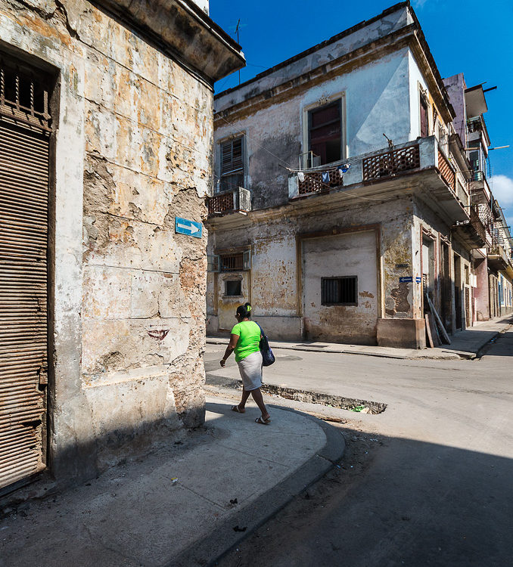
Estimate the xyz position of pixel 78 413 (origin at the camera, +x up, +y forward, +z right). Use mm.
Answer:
(-996, 2768, -1368)

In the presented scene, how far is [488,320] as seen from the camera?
27781 mm

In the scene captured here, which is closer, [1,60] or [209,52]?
[1,60]

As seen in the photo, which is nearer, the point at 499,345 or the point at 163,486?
the point at 163,486

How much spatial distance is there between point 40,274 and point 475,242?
2165 centimetres

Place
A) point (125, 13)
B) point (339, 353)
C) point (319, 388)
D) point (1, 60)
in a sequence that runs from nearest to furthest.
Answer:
point (1, 60) < point (125, 13) < point (319, 388) < point (339, 353)

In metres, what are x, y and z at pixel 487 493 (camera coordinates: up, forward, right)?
(-1.64, 2.81, 1.80)

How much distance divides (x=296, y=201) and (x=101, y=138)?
10366mm

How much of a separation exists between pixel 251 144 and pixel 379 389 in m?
12.3

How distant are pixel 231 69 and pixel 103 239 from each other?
8.98 feet

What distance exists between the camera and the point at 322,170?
496 inches

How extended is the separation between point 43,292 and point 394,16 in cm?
1361

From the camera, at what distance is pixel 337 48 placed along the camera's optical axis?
42.3 ft

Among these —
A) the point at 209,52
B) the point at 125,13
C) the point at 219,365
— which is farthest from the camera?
the point at 219,365

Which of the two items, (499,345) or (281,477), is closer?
(281,477)

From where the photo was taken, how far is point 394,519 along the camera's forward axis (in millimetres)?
2479

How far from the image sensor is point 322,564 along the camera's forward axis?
6.70 ft

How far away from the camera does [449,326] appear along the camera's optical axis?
575 inches

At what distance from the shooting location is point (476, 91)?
20094 mm

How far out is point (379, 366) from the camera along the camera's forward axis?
27.7 ft

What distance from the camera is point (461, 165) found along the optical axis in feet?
59.9

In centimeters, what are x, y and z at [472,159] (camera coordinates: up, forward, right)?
(862, 2511, 1505)

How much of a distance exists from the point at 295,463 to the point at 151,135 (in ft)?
10.9
